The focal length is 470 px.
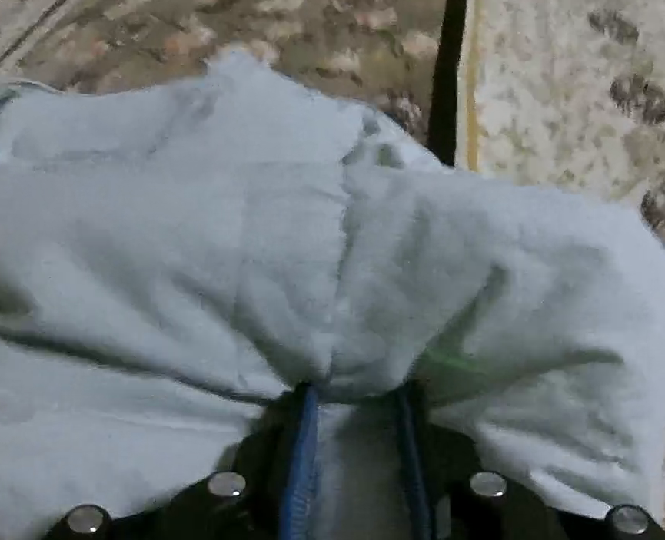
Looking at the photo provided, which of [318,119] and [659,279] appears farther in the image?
[318,119]

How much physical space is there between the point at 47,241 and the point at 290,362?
0.070m

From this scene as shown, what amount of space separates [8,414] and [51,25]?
0.437 metres

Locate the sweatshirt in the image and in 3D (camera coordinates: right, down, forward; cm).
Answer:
[198,260], at (-3.2, -0.2, 10.9)

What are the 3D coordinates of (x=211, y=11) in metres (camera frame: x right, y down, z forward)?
(-0.095, -0.198, 0.316)

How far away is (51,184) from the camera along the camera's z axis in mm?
112

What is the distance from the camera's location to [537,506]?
6.9 centimetres

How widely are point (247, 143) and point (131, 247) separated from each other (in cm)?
9.7

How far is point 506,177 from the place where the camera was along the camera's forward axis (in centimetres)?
22.7

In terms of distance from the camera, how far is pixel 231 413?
0.111 metres

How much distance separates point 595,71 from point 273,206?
0.276m

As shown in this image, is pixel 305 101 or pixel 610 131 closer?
pixel 305 101

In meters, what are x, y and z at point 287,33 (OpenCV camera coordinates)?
(-0.032, -0.158, 0.288)

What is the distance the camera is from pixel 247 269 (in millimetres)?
111

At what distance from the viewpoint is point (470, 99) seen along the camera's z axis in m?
0.254

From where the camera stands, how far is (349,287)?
0.375 ft

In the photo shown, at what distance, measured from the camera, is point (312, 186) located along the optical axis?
11.9cm

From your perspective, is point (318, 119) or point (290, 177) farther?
point (318, 119)
